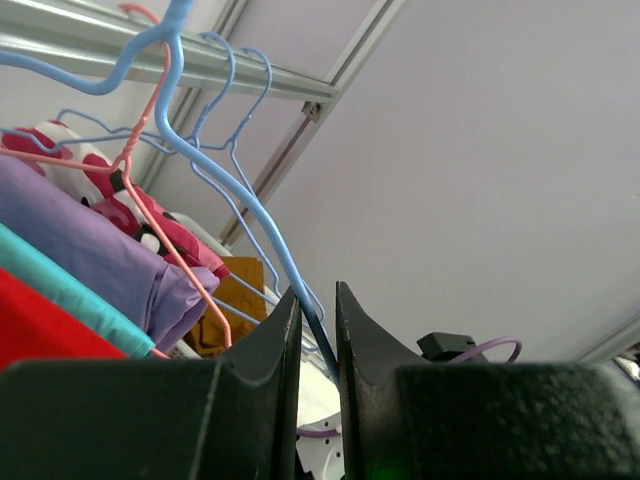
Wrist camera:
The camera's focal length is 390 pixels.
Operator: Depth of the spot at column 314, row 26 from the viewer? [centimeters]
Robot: Approximately 74.4 centimeters
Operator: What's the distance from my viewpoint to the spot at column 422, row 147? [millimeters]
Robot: Approximately 761 millimeters
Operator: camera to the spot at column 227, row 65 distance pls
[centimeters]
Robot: Approximately 33.6 centimeters
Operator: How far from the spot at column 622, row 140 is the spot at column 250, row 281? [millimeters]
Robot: Approximately 707 millimeters
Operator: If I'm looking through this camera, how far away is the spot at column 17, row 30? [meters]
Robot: Approximately 0.178 meters
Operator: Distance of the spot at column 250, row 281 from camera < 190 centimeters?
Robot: Yes
